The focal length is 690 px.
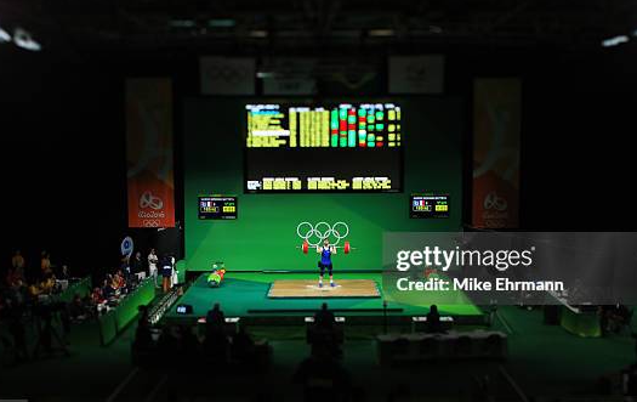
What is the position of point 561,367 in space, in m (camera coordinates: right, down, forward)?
(3.82, 2.62, 10.96)

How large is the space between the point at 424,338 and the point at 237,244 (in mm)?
7895

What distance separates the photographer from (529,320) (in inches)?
547

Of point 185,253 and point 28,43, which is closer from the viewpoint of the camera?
point 28,43

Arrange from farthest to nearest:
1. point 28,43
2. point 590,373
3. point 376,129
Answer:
point 376,129 > point 28,43 > point 590,373

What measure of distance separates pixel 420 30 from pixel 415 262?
561cm

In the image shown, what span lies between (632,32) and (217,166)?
9857 millimetres

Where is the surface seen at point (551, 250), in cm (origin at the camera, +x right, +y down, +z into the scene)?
(489, 104, 1456)

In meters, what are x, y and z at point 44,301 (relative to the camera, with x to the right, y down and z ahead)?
(-5.31, 1.95, 13.42)

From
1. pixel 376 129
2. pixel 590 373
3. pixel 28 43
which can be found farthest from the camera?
pixel 376 129

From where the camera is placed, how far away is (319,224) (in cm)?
1775

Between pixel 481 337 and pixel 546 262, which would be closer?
pixel 481 337

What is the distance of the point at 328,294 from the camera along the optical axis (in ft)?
48.9

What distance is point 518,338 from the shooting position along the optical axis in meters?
12.6

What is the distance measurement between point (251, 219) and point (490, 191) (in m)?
6.04

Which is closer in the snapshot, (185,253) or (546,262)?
(546,262)

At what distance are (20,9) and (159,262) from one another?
7.40 meters

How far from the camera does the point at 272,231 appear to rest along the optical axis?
17774mm

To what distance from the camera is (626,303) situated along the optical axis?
561 inches

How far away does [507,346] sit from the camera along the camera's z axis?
1157 centimetres

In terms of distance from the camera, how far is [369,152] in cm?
1672

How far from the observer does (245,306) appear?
46.0ft

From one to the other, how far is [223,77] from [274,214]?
147 inches
